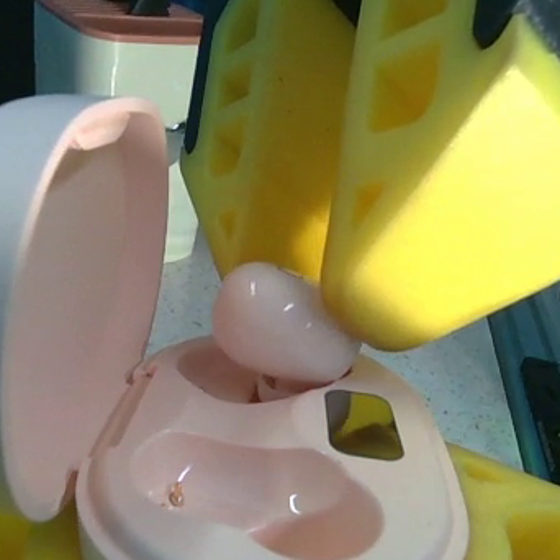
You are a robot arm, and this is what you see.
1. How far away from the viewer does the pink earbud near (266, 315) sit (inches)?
The camera is 3.1 in from the pink earbud near (266, 315).
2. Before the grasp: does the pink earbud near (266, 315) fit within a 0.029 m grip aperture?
yes
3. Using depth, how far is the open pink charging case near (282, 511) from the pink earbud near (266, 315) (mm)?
Approximately 23 mm.
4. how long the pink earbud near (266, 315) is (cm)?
1.9 cm or so.
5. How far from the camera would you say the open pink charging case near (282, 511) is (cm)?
I'd estimate 6.4 cm.
